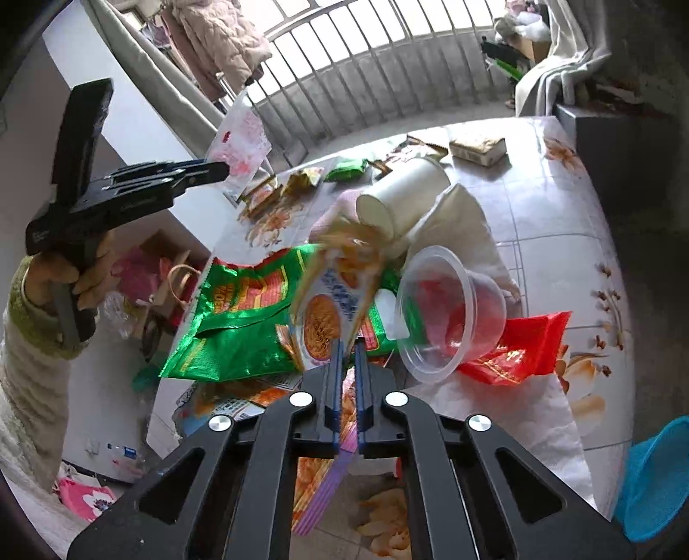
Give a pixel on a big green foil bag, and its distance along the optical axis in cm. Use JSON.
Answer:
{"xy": [241, 328], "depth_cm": 22.1}

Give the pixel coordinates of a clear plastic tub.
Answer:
[448, 310]

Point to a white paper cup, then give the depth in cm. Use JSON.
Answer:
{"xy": [401, 203], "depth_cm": 23.2}

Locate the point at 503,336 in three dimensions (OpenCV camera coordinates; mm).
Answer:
(114, 39, 173)

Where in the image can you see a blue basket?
(655,478)

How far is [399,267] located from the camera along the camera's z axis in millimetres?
250

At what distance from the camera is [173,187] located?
13.8cm

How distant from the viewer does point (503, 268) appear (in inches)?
7.83

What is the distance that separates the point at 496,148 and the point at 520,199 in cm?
9.6

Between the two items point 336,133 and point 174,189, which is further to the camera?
point 336,133

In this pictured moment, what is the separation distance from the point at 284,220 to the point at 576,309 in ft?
1.433

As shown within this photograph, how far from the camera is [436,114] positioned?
1536mm

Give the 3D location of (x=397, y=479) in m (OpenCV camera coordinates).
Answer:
(0.035, 0.149, 0.160)

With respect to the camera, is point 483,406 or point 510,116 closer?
point 483,406

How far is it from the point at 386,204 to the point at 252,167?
13.5 centimetres

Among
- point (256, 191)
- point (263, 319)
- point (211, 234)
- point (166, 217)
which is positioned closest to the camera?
point (263, 319)

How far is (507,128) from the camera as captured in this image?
1.107ft

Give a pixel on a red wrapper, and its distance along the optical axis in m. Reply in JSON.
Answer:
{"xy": [517, 349], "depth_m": 0.156}

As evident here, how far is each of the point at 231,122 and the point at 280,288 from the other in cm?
17.1

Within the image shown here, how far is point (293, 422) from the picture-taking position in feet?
0.234

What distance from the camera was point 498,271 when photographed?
20.1 cm

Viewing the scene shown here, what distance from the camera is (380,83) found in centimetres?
153.0

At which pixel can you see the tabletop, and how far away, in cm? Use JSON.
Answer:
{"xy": [556, 241], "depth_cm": 20.1}
